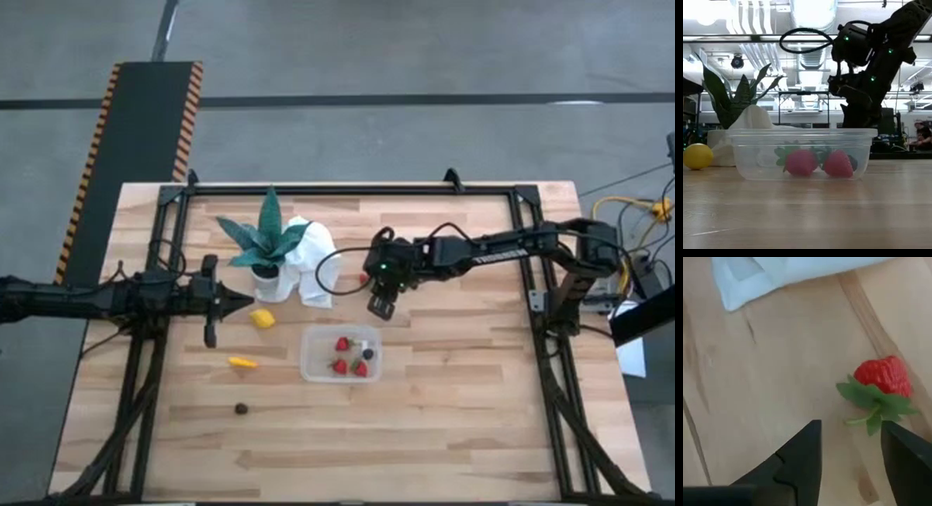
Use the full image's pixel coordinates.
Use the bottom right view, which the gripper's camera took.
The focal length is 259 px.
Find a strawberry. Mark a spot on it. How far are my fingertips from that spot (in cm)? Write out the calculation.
Where the fingertips would meet: at (858, 431), depth ≈ 10.9 cm
Strawberry: at (881, 379), depth ≈ 13.0 cm
Forward = object depth - fingertip depth = 13.0 - 10.9 = 2.1 cm
Right of the fingertips ≈ 1.3 cm
Down from the fingertips ≈ -2.3 cm
Total distance = sqrt(forward^2 + right^2 + down^2) = sqrt(2.1^2 + 1.3^2 + (-2.3)^2) = 3.4 cm
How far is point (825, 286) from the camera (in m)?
0.161
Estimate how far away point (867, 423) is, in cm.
13.8
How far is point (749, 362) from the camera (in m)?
0.156
